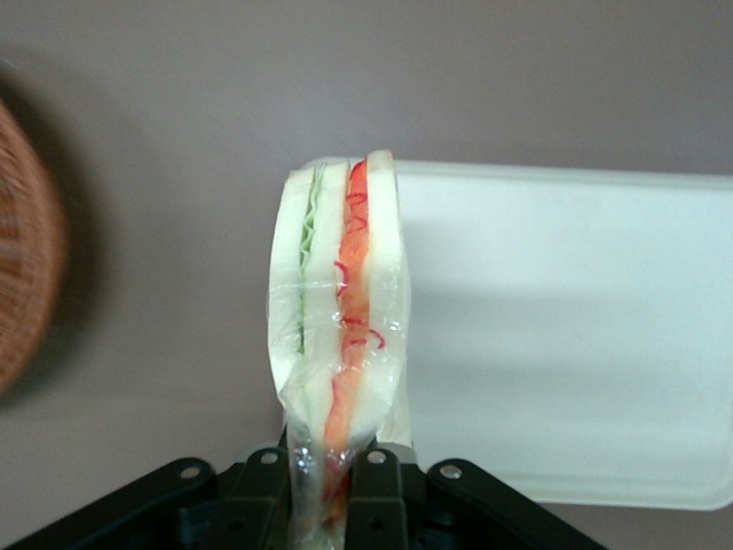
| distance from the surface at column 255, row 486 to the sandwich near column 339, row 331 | 0.05 m |
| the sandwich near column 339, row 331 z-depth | 0.13 m |
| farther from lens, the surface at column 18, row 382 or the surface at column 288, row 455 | The surface at column 18, row 382 |
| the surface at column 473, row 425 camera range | 0.37 m |
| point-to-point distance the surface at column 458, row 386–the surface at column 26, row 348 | 0.31 m |
